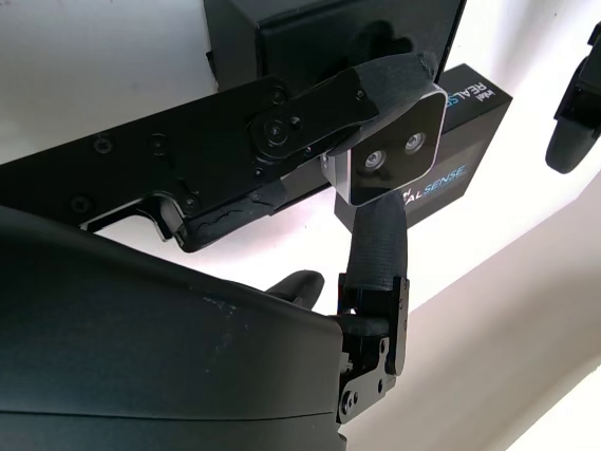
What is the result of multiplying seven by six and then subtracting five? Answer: Thirty-seven
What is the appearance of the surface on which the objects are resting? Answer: The objects are resting on a smooth, pale surface.
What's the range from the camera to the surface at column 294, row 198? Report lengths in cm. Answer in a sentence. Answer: By my estimate, the surface at column 294, row 198 is 17.9 centimetres from the camera.
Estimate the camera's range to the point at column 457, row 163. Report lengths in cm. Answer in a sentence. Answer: The distance between the lens and the point at column 457, row 163 is 25.4 centimetres.
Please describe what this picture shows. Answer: A black robotic hand holds a small camera-like device between its fingers, with black boxes behind it on a pale surface.
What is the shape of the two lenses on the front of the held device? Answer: Round
